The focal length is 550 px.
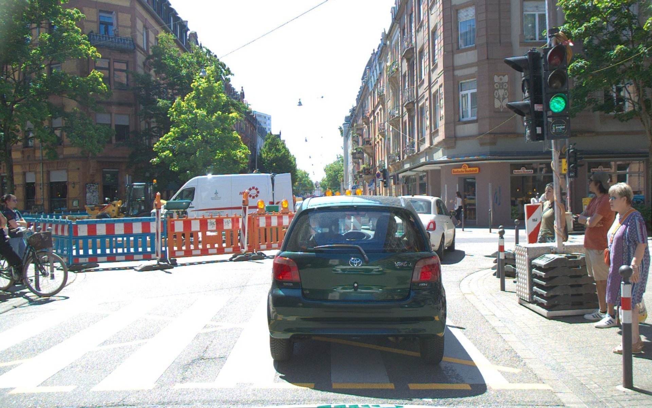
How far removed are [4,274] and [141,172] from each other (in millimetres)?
33445

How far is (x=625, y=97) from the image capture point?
27610 millimetres

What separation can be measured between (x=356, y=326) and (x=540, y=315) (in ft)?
11.4

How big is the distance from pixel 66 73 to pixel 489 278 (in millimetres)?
30847

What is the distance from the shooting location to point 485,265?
484 inches

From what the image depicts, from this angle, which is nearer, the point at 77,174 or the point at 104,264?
the point at 104,264

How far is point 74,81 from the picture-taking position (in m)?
38.6

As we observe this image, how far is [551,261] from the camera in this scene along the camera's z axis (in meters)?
6.98

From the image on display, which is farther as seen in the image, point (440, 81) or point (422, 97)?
point (422, 97)

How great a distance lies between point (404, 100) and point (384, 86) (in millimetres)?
17493

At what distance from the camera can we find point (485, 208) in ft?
89.8

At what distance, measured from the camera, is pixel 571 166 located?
22.2m

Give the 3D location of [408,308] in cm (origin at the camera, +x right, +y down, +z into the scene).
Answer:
(65, 86, 460)

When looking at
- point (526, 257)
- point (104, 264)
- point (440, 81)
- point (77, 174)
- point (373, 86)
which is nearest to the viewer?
point (526, 257)

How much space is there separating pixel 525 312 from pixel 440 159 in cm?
2121

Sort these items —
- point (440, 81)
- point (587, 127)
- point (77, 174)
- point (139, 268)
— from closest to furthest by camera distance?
point (139, 268), point (587, 127), point (440, 81), point (77, 174)

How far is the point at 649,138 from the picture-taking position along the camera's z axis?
72.8 feet

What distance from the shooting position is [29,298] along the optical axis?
904 centimetres

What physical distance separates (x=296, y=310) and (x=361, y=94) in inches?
2997

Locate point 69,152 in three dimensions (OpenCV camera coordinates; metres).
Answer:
(-18.59, -3.28, 38.86)

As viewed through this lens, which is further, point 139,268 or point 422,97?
point 422,97

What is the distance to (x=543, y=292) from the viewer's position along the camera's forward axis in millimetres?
7041

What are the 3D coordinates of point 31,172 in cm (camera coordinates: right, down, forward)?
(-2203, -195, 4024)
